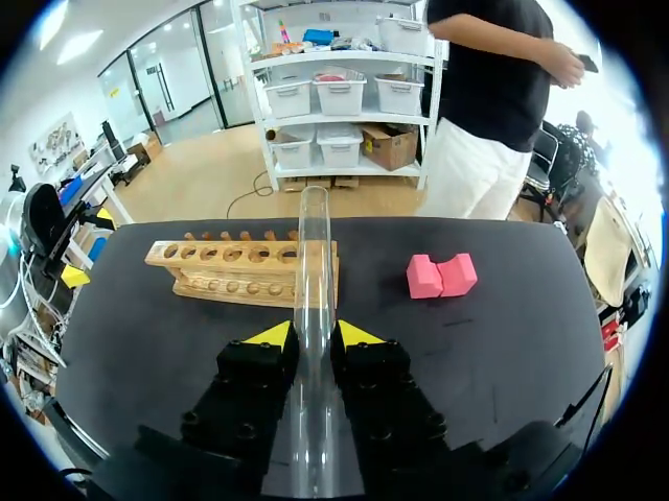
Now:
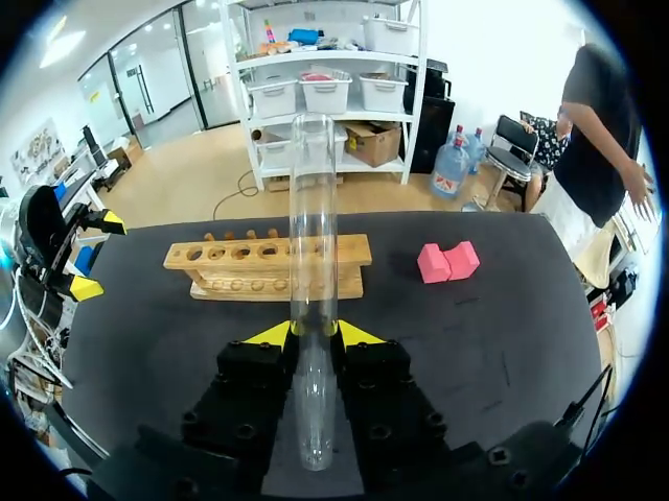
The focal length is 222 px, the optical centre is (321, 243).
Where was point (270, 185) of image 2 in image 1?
[285, 185]
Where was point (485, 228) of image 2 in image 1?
[492, 238]
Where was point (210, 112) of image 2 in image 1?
[230, 111]
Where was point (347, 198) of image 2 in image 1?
[362, 202]
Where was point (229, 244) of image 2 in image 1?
[202, 244]
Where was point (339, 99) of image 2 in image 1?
[353, 100]
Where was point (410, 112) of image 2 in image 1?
[426, 114]
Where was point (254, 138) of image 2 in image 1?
[269, 138]
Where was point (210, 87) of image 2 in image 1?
[230, 86]
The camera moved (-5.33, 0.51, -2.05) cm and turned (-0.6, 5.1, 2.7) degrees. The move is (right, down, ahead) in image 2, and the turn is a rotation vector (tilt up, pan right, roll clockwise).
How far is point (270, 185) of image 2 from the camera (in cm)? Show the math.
Match in image 1: (285, 185)
Lens distortion: small
With the camera's turn undone = (285, 185) rotated by (0.6, -5.1, -2.7) degrees = (261, 184)
Parallax in x = 261 - 270 = -9 px, too small to triangulate
Depth ~ 167.0 cm
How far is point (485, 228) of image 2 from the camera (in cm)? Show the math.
Match in image 1: (492, 238)
Lens distortion: too large to triangulate
Depth ~ 34.8 cm
